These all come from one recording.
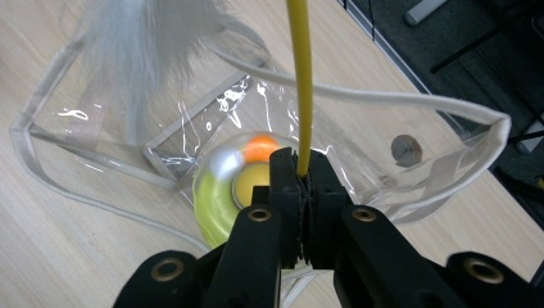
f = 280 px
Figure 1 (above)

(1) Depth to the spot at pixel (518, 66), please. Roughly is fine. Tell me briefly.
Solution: Roughly 127 cm.
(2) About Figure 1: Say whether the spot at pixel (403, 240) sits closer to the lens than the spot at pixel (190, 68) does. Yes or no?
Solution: yes
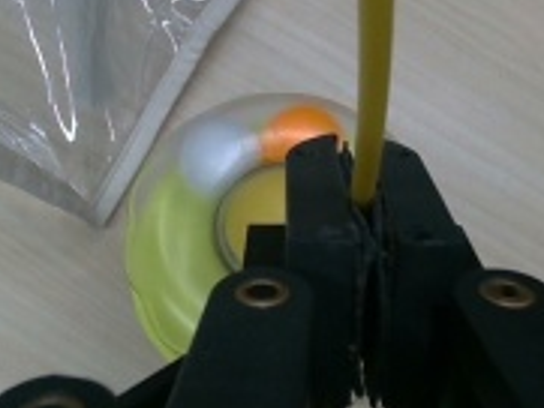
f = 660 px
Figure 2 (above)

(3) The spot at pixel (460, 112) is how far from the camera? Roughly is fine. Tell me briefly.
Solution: Estimated at 32 cm.
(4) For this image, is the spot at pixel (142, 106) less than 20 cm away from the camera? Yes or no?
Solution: no
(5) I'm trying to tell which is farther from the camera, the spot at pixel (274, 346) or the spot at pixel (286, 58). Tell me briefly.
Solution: The spot at pixel (286, 58) sits farther back.
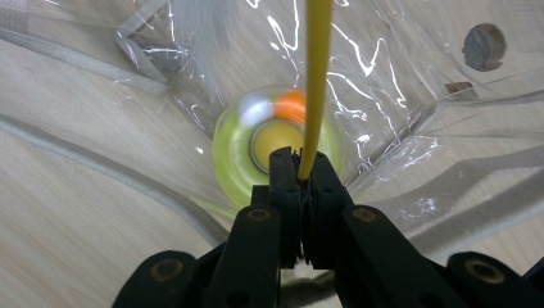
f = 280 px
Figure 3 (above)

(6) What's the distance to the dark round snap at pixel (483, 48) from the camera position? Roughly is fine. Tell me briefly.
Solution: Approximately 28 cm.
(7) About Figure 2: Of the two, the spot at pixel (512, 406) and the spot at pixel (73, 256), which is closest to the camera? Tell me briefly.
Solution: Closer: the spot at pixel (512, 406)
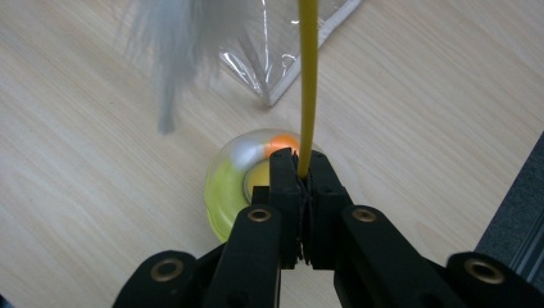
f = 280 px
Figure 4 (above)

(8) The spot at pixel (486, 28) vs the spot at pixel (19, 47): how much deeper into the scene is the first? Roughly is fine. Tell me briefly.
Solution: It's 6 cm deeper.
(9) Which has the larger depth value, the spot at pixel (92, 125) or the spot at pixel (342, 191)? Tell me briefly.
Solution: That's the spot at pixel (92, 125).
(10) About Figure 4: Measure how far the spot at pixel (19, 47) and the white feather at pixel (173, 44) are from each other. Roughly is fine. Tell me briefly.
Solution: They're about 13 cm apart.
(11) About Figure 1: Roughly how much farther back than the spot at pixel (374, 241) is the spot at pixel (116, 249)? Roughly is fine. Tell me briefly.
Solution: Looks like 24 cm.
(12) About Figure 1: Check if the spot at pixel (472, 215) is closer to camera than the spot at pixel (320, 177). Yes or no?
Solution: no
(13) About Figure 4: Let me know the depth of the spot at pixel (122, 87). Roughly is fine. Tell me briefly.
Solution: The spot at pixel (122, 87) sits about 25 cm away.
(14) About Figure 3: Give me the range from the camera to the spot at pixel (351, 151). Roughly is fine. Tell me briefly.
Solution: It's about 27 cm away.
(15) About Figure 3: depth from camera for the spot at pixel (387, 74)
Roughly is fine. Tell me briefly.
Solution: Approximately 27 cm.
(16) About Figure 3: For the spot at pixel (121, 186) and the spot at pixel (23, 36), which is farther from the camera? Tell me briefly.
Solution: Probably the spot at pixel (121, 186).
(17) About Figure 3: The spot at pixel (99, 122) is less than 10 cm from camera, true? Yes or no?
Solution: no
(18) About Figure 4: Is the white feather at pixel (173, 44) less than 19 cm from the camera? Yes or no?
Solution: no
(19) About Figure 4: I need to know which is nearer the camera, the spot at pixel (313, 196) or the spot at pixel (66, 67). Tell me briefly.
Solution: The spot at pixel (313, 196) sits closer.
